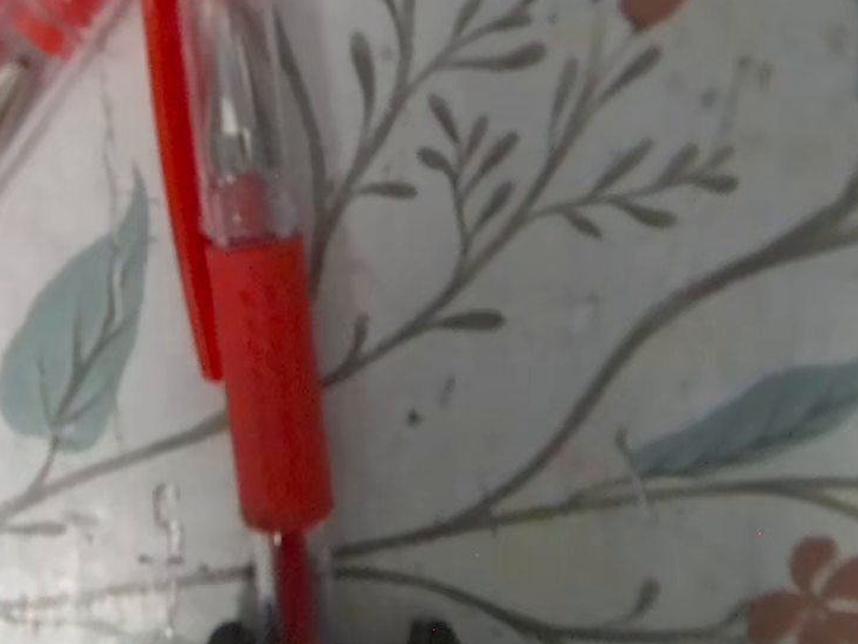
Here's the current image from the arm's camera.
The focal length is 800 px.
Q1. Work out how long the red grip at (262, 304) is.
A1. 1.2 inches.

